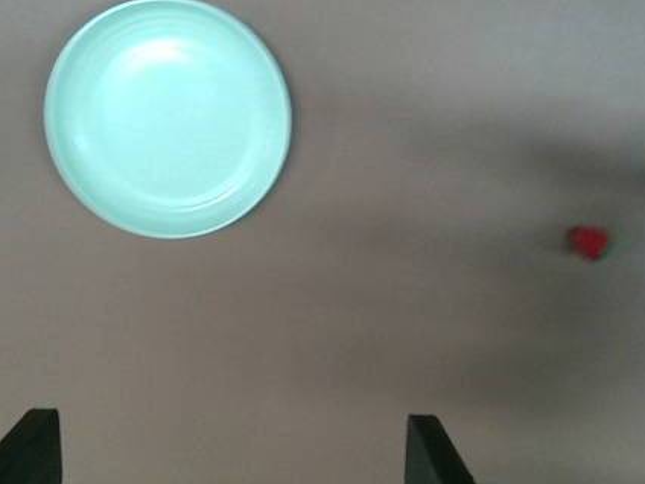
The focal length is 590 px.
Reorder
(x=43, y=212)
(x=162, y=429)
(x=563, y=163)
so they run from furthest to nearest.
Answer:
(x=162, y=429) → (x=563, y=163) → (x=43, y=212)

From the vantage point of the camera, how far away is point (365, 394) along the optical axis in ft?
2.063

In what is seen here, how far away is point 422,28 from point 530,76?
0.109 metres

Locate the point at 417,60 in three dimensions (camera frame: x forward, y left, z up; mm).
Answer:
(513, -81, 157)

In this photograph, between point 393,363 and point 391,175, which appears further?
point 393,363

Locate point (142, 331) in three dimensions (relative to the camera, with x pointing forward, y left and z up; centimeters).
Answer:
(56.7, 17.7, -8.7)

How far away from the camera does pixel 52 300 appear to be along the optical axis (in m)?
0.543

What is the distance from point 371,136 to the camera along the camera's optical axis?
0.531 m

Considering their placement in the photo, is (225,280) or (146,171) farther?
(225,280)

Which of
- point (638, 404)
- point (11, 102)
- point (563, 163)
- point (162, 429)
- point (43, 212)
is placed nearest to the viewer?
point (11, 102)

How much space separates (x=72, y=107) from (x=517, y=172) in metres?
0.403

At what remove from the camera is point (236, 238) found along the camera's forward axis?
547 millimetres

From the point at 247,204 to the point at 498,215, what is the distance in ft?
0.791

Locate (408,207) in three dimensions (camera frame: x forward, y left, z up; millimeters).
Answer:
(560, -79, 32)

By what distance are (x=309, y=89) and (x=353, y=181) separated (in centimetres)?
9.4

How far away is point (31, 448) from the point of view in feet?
0.422

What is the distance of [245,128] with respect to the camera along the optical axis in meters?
0.506

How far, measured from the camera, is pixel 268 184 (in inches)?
19.91

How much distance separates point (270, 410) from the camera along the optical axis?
2.035ft

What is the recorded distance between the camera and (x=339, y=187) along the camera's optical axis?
0.544 meters

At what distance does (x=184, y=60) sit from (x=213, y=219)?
0.139 m

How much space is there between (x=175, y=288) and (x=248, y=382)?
12.8cm

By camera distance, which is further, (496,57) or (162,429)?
(162,429)
